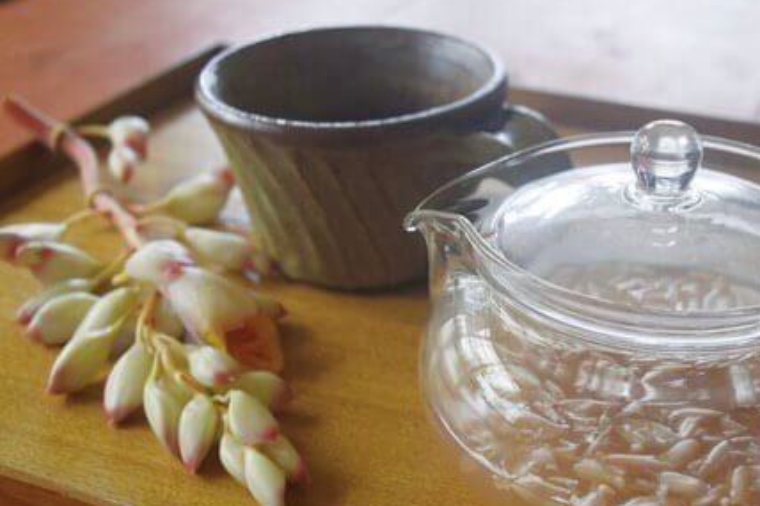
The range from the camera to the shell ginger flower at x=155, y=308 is 19.3 in.
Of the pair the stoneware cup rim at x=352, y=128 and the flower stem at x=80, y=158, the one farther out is the flower stem.
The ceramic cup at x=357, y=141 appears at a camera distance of 19.3 in.
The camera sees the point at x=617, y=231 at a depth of 17.2 in.
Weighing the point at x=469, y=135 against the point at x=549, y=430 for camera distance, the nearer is the point at x=549, y=430.
